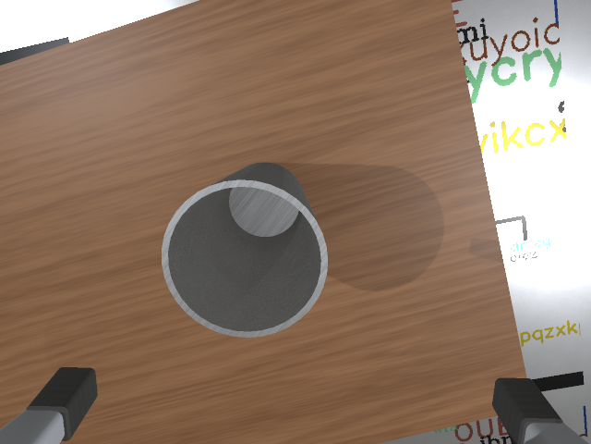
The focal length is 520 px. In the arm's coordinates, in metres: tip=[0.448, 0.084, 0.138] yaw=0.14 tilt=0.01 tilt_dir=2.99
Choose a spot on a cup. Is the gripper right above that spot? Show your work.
Cup: at (246, 253)
Going straight down, the gripper lands at: (302, 202)
Gap right in the image ≈ -0.033 m
Gap up in the image ≈ -0.036 m
Image right, in the arm's axes = (cos(yaw), sin(yaw)) = (cos(0.14), sin(0.14)) = (0.990, 0.140)
Image up, in the arm's axes = (-sin(yaw), cos(yaw)) = (-0.140, 0.990)
Move = gap right · image right + gap up · image up = -0.033 · (0.990, 0.140) + (-0.036) · (-0.140, 0.990) = (-0.028, -0.040) m
Target = tip + move = (0.448, 0.084) + (-0.028, -0.040) = (0.420, 0.044) m
Distance to move = √((-0.028)² + (-0.040)²) = 0.049 m
Lined up (within 0.02 m)? 0.049 ≥ 0.02, so no
